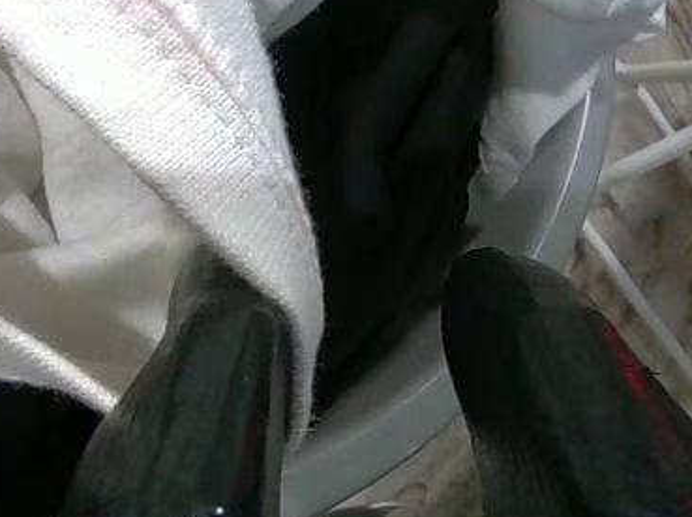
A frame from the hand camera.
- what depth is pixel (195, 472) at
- 6.1 centimetres.
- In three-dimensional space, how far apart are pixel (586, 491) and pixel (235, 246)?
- 4.1 centimetres or so.
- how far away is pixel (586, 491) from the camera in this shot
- About 6.1 centimetres.
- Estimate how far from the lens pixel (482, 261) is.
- Approximately 9.1 centimetres.
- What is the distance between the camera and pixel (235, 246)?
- 7.9 centimetres.
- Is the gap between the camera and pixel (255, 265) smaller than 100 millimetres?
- yep
